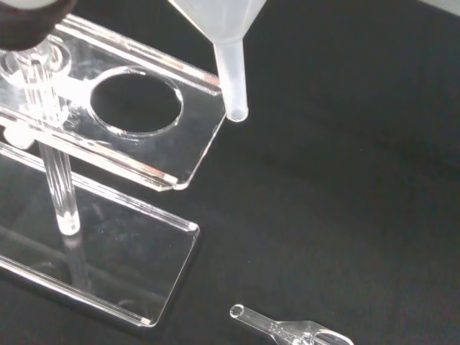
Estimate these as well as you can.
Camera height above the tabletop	352 mm
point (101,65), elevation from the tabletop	184 mm
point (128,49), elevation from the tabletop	185 mm
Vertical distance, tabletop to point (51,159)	104 mm
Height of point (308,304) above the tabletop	0 mm
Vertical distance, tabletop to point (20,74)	183 mm
